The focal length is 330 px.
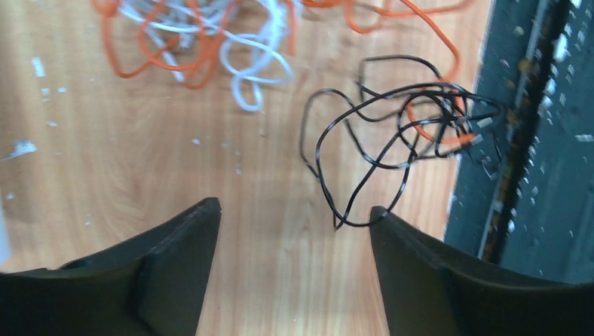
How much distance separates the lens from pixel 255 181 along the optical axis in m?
0.17

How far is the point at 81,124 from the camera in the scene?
15.9 centimetres

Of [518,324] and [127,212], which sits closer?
[518,324]

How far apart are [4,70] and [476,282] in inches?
8.04

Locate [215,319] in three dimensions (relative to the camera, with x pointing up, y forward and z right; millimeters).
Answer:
(-92, 197, -50)

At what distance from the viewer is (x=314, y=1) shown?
14.8cm

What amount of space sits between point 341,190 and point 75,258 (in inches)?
6.03

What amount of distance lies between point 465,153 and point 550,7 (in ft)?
0.27

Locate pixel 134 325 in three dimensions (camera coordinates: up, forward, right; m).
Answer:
(-0.036, 0.074, -0.037)

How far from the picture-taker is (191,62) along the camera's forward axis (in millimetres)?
153

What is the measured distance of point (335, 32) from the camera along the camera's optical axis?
15.3cm

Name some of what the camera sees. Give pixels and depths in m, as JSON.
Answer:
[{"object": "dark rail", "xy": [526, 114], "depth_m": 0.179}]

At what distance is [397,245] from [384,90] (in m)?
0.08

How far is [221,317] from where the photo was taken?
197 millimetres

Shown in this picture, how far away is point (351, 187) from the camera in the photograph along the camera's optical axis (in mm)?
176

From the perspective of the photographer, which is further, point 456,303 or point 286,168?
point 286,168

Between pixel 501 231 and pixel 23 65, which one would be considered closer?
pixel 23 65

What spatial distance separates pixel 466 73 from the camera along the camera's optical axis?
16.2 centimetres
